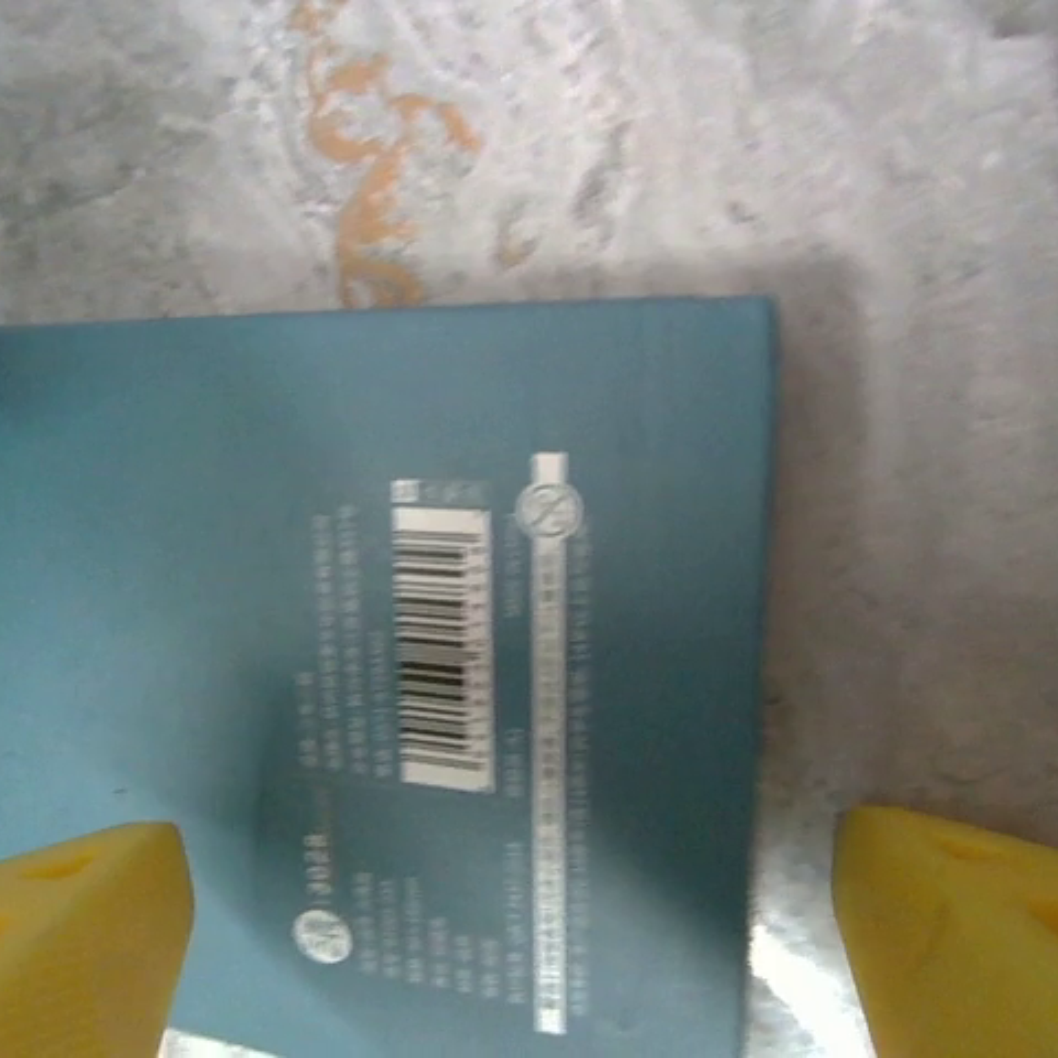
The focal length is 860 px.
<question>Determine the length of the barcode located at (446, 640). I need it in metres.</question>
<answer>0.031 metres</answer>
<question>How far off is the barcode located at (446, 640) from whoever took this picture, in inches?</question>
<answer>3.5 inches</answer>
